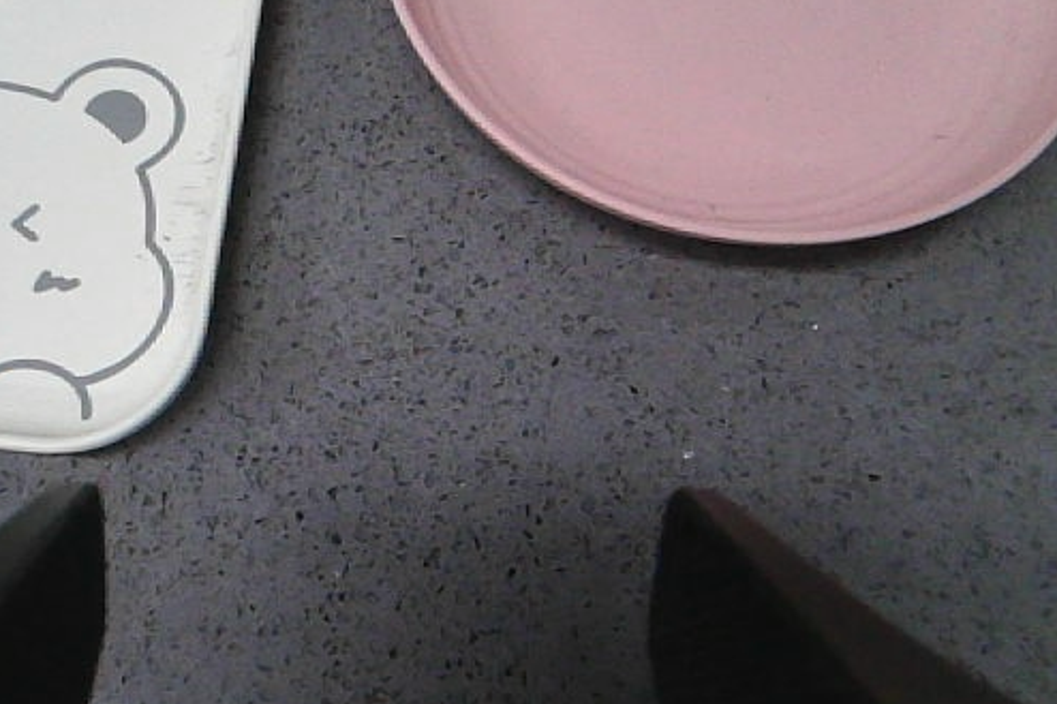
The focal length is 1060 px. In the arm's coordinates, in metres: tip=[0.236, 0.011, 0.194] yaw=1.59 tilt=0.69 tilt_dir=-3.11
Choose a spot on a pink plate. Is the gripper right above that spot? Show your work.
Pink plate: pixel (777, 33)
Where the gripper would land: (381, 612)
Error right in the image: about 0.111 m
Error up in the image: about 0.160 m
Image right, in the arm's axes = (cos(yaw), sin(yaw)) = (cos(1.59), sin(1.59)) = (-0.019, 1.000)
Image up, in the arm's axes = (-sin(yaw), cos(yaw)) = (-1.000, -0.019)
Move = error right * image right + error up * image up = 0.111 * (-0.019, 1.000) + 0.160 * (-1.000, -0.019) = (-0.162, 0.108) m
Target = tip + move = (0.236, 0.011) + (-0.162, 0.108) = (0.074, 0.119) m
Length of the move = sqrt((-0.162)^2 + 0.108^2) = 0.195 m
Lined up (within 0.02 m)? 0.195 >= 0.02, so no
